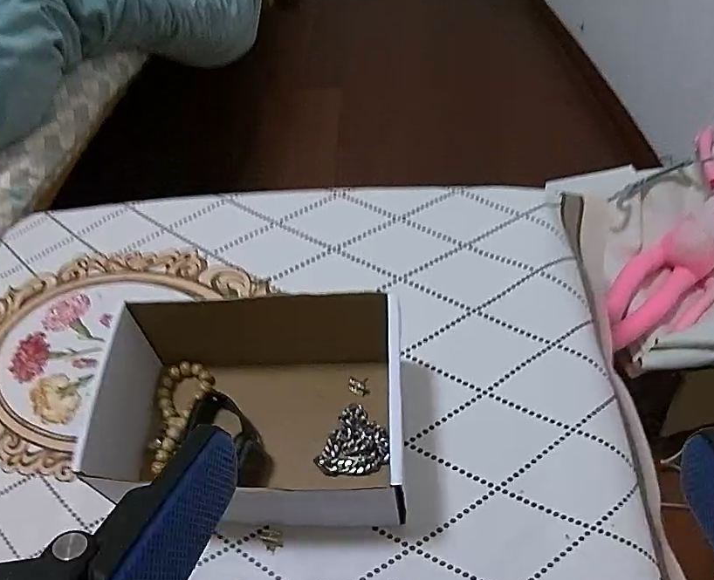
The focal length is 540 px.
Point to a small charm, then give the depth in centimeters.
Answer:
(271,538), 29.0 centimeters

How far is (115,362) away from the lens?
0.310m

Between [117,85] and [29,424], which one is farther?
[117,85]

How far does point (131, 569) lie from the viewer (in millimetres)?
70

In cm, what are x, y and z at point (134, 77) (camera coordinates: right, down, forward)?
(-44.2, -39.6, 91.8)

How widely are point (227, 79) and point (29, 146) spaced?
1.065 m

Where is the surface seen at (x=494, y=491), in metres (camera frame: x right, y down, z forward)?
(0.078, 0.121, 0.298)

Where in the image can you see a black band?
(240, 426)

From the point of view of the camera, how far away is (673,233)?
2.347ft

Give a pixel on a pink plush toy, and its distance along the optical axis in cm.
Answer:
(707,242), 66.9 cm

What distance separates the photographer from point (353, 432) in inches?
12.97

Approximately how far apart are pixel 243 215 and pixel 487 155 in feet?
2.892

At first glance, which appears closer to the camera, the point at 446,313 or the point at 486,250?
the point at 446,313

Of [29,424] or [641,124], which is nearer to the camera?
[29,424]

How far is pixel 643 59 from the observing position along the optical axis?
1055mm

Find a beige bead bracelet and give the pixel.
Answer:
[169, 411]

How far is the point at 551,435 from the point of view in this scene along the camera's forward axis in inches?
12.45

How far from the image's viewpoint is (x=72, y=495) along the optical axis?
1.035ft

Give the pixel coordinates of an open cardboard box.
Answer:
(394, 383)

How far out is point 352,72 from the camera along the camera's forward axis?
153.1 centimetres

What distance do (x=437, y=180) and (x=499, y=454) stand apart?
36.54 inches

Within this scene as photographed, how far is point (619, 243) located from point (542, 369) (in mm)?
495

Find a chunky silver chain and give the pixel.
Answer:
(355,453)
